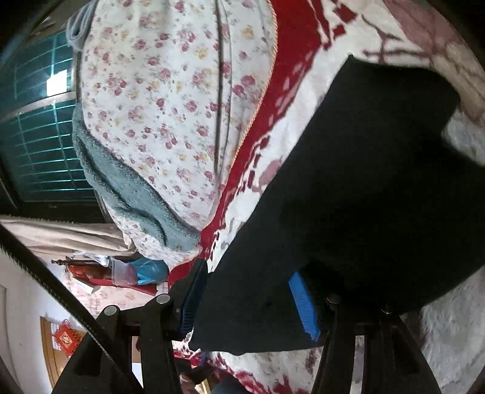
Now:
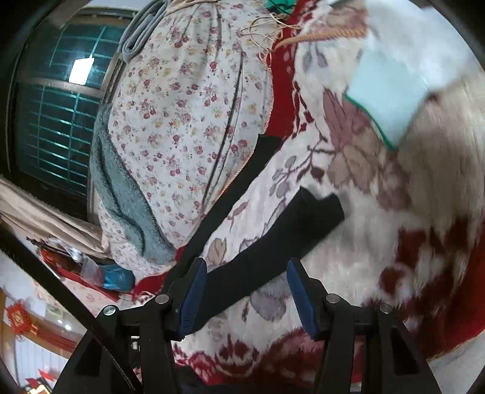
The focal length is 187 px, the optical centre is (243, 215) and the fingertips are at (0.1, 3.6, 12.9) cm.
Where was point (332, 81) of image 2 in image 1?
out of view
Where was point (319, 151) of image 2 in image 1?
[397, 53]
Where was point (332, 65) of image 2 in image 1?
out of view
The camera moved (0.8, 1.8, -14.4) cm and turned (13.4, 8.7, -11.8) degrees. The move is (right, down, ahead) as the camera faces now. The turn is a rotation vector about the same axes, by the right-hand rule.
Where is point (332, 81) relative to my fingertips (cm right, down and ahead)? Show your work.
In image 1: out of view, so can't triangulate
Estimated depth ≈ 15.3 cm
Right of the camera ≈ 10.0 cm
Down from the camera ≈ -15.0 cm
From the fingertips = (right, down, depth) − fingertips = (10.0, -15.0, 15.3) − (0.1, 3.6, 12.9) = (9.9, -18.6, 2.4) cm
If I closed now, would that point be between the fingertips? no
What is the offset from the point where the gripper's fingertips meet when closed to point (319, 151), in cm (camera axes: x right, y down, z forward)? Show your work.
In image 1: (397, 53)
Lens distortion: too large to triangulate
Estimated depth ≈ 24.0 cm
Right of the camera ≈ 10.7 cm
Down from the camera ≈ -9.0 cm
From the fingertips = (right, down, depth) − fingertips = (10.7, -9.0, 24.0) − (0.1, 3.6, 12.9) = (10.6, -12.6, 11.1) cm
If I closed now, would that point be between the fingertips? no
